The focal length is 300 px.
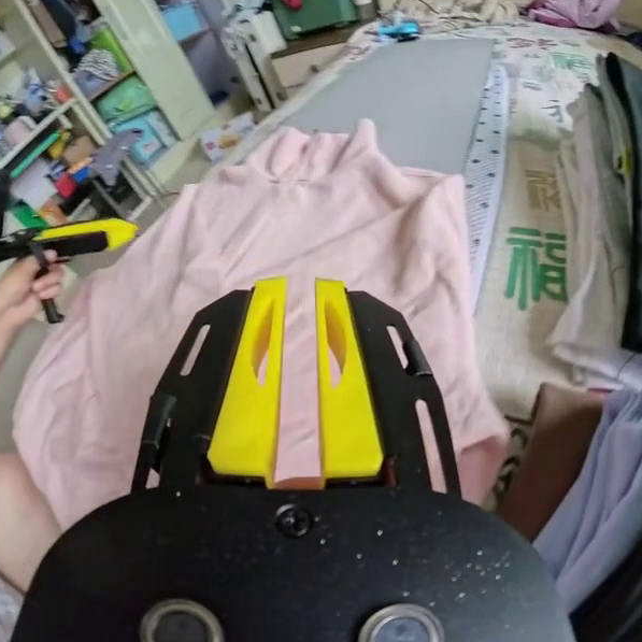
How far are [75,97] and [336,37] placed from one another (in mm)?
1461

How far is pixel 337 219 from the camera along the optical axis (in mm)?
322

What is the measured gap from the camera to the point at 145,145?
1.593 meters

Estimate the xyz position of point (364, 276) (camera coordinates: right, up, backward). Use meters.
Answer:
(0.039, 0.039, -0.268)

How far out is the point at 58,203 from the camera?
138.7 centimetres

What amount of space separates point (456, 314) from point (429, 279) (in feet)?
0.126

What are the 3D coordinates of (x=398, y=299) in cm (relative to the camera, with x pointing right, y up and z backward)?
(6.4, 1.7, -24.4)

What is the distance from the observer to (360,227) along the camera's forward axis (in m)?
0.302

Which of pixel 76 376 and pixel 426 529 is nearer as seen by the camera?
pixel 426 529

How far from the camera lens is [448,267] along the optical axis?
9.18 inches

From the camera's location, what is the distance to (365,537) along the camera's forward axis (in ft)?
0.152

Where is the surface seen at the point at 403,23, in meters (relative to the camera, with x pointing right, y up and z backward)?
(0.360, 1.155, -0.800)

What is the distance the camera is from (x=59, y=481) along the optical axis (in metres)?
0.239

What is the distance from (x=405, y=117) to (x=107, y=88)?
1.884 m

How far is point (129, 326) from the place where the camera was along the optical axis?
12.73 inches

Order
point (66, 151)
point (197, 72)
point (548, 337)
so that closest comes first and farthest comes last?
point (548, 337) < point (66, 151) < point (197, 72)

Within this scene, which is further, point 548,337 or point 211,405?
point 548,337

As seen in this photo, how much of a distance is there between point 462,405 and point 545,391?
0.056 meters

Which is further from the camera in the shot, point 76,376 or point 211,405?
point 76,376

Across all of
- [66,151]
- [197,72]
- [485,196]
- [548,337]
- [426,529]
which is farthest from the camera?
[197,72]

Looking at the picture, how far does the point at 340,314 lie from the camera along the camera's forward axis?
99 millimetres

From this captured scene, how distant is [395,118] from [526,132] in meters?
0.220

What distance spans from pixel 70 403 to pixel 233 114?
2.402 metres
